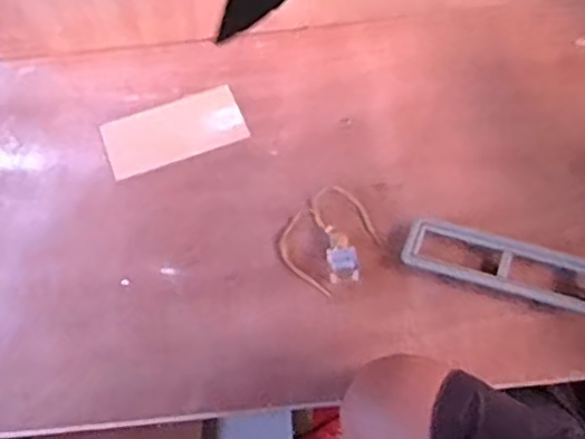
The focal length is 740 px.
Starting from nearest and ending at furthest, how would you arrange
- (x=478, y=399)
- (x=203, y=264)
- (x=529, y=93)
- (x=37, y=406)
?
1. (x=478, y=399)
2. (x=37, y=406)
3. (x=203, y=264)
4. (x=529, y=93)

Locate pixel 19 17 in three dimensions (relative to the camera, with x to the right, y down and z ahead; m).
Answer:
(-0.359, -0.266, 0.965)

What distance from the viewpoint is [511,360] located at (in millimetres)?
742

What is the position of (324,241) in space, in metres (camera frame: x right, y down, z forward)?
(0.035, 0.025, 0.825)

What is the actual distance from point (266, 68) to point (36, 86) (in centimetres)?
31.5

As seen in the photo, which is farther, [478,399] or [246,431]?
[246,431]

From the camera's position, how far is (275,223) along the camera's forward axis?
0.858m

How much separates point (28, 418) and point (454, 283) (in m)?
0.456

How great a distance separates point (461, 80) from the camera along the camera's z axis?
0.950 metres

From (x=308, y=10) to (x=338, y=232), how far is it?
355 mm

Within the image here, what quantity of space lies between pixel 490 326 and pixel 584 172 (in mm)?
239

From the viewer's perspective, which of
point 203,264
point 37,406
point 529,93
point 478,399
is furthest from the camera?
point 529,93

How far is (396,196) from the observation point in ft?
2.828

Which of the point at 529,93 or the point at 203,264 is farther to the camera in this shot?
the point at 529,93

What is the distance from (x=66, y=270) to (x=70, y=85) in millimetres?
303

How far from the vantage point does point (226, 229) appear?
859 mm

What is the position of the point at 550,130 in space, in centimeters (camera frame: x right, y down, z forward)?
(31.1, -10.8, 89.5)

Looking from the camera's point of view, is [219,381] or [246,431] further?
[246,431]

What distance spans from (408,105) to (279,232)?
0.801 ft

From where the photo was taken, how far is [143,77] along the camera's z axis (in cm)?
102.5

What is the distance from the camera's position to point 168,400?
0.737 m

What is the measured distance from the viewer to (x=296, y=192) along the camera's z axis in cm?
87.9

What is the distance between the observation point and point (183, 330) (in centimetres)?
78.7
